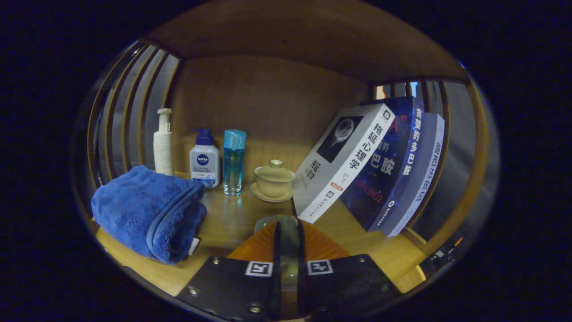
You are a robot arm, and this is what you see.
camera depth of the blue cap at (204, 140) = 23.8 centimeters
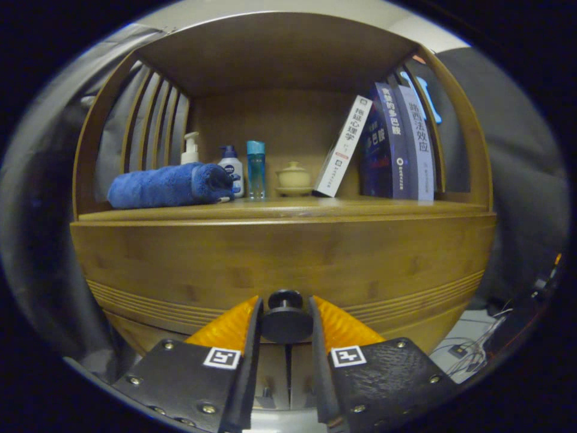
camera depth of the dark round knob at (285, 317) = 10.7 centimeters
